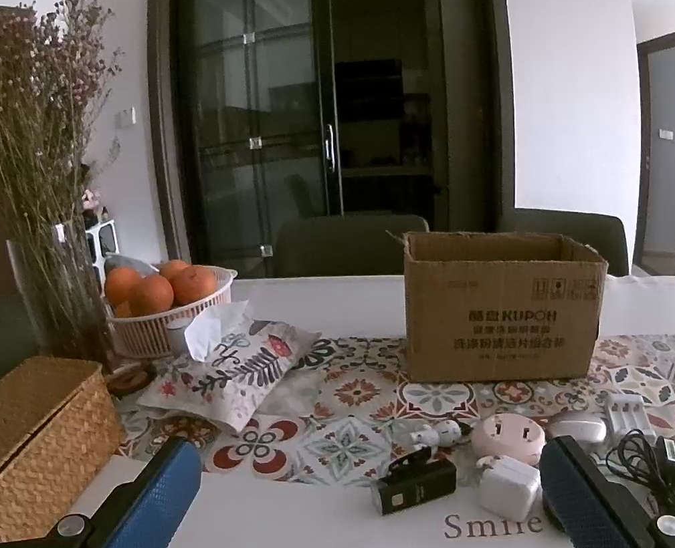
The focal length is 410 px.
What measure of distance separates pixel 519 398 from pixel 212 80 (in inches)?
71.98

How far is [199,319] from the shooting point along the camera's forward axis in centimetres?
42.2

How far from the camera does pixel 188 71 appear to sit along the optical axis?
1.691 metres

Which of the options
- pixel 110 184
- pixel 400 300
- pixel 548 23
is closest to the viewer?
pixel 400 300

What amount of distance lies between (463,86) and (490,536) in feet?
5.848

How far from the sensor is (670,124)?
99.21 inches

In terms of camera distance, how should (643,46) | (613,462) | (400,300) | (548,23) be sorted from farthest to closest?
(643,46) > (548,23) > (400,300) > (613,462)

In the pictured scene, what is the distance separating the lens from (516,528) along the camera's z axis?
25.1cm

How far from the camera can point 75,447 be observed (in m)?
0.318

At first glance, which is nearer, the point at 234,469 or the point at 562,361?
the point at 234,469

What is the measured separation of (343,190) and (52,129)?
1.503m

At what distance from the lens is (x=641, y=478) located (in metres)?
0.244

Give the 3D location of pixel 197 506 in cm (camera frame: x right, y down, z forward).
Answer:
(-12.9, 20.1, 30.7)

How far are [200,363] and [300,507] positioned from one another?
19.6 centimetres

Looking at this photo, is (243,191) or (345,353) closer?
(345,353)

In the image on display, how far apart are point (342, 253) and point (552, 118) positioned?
112.3 centimetres

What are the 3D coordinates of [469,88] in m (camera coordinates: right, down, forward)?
(0.563, -0.838, 1.628)

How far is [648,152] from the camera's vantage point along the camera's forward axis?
288.8 cm

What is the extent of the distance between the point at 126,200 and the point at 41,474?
1.811 m

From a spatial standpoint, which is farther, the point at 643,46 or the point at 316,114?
the point at 643,46

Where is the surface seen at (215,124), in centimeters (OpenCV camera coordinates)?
(-56.8, -69.8, 176.1)

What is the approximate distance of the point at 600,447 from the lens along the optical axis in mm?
313

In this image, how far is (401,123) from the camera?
174.1 centimetres
